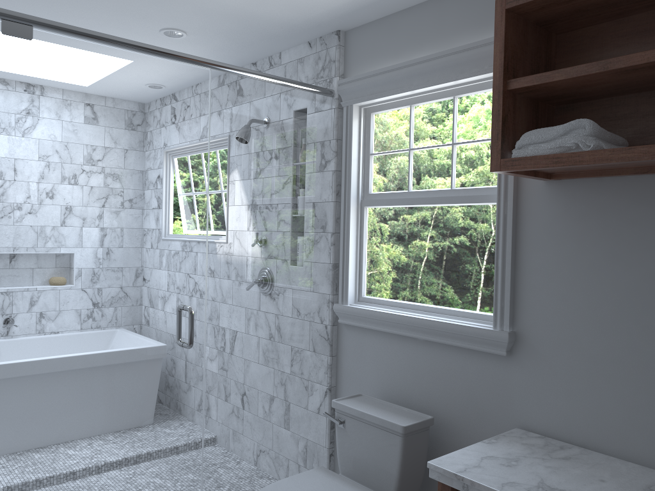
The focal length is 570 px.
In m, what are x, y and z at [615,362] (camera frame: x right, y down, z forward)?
(0.97, 0.40, 1.92)

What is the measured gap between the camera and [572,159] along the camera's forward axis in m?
1.67

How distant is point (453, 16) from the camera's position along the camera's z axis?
2434 millimetres

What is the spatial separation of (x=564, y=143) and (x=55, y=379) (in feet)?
14.8

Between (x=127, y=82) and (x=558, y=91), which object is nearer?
(x=558, y=91)

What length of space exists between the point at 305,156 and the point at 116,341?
2.87m

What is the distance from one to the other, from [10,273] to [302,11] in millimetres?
4460

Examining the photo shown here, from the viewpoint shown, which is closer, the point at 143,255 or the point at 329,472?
the point at 329,472

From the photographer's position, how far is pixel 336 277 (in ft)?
9.74

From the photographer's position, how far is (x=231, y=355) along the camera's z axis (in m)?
5.45

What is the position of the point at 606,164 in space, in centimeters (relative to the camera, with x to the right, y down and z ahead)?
(80, -23, 162)

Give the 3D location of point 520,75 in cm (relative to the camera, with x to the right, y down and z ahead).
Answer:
(65, -57, 191)

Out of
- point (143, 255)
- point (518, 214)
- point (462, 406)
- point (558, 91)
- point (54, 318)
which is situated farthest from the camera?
point (143, 255)

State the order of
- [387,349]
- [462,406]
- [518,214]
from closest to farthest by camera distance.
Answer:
[518,214]
[462,406]
[387,349]

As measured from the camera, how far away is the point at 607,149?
1.59 m

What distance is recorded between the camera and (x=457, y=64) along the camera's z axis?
2.37 meters

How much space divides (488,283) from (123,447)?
1081cm

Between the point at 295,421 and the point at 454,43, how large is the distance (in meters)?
3.88

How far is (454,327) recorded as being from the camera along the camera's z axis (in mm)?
2357

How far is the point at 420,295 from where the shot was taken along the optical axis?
14.5m

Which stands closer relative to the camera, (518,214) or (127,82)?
(518,214)

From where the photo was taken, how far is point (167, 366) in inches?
227

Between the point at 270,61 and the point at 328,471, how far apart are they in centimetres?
230
